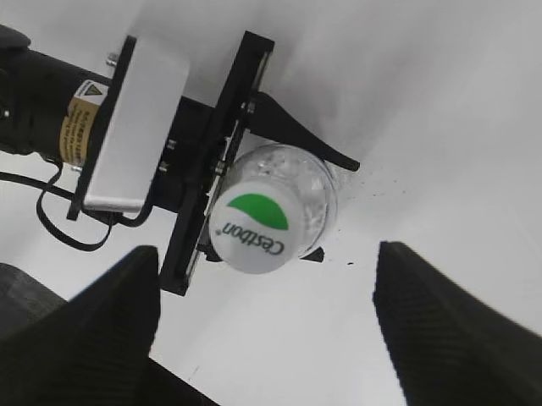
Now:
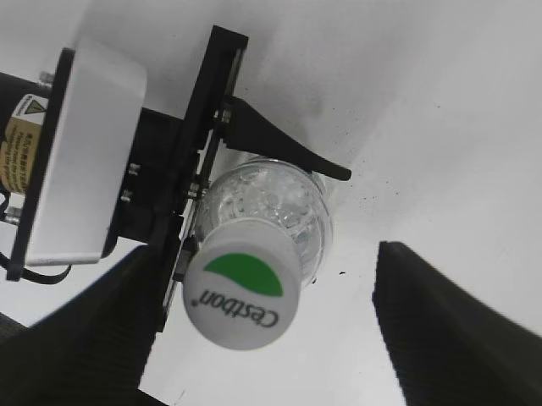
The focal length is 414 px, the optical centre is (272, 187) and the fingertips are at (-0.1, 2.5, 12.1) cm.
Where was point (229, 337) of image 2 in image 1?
[243, 262]
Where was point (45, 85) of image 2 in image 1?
[111, 63]
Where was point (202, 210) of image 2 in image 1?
[227, 181]
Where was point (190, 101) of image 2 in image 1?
[222, 92]
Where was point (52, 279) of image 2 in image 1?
[91, 246]
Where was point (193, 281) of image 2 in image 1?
[218, 215]
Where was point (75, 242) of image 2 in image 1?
[126, 187]
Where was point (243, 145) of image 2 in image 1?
[264, 133]
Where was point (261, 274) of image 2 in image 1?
[273, 211]
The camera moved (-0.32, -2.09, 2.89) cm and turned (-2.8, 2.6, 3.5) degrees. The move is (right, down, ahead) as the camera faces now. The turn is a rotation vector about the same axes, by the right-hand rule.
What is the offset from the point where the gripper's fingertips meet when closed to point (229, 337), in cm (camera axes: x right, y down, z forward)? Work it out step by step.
In image 1: (243, 262)
Lens distortion: small
With the camera's turn undone = (243, 262) rotated by (2.8, -2.6, -3.5) degrees = (228, 244)
Parallax in y = 244 - 337 = -93 px
Pixels from centre = 244 - 187 = 57 px
Depth = (focal length × move down - pixels from centre × move ahead) / parallax = (414 × (-2.09) - 57 × 2.89) / (-93) = (-865.26 - 164.73) / (-93) = -1029.99 / (-93) = 11.1 cm
Right of the camera = (x - centre x) × depth / focal length = (229 - 272) × 11.1 / 414 = -1.2 cm
Down from the camera = (y - centre y) × depth / focal length = (337 - 187) × 11.1 / 414 = 4.0 cm
Offset = (right, down, depth) - fingertips = (-1.2, 4.0, 11.1) - (-0.1, 2.5, 12.1) = (-1.1, 1.5, -1.0) cm
Between the fingers? yes
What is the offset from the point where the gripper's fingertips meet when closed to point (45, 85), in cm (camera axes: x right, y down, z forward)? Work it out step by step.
In image 1: (111, 63)
Lens distortion: small
With the camera's turn undone = (111, 63) rotated by (2.8, -2.6, -3.5) degrees = (78, 49)
Parallax in y = 49 - 85 = -36 px
Pixels from centre = 49 - 187 = -138 px
Depth = (focal length × move down - pixels from centre × move ahead) / parallax = (414 × (-2.09) - (-138) × 2.89) / (-36) = (-865.26 - (-398.82)) / (-36) = -466.44 / (-36) = 13.0 cm
Right of the camera = (x - centre x) × depth / focal length = (45 - 272) × 13.0 / 414 = -7.1 cm
Down from the camera = (y - centre y) × depth / focal length = (85 - 187) × 13.0 / 414 = -3.2 cm
Offset = (right, down, depth) - fingertips = (-7.1, -3.2, 13.0) - (-0.1, 2.5, 12.1) = (-7.0, -5.7, 0.9) cm
Between the fingers? no
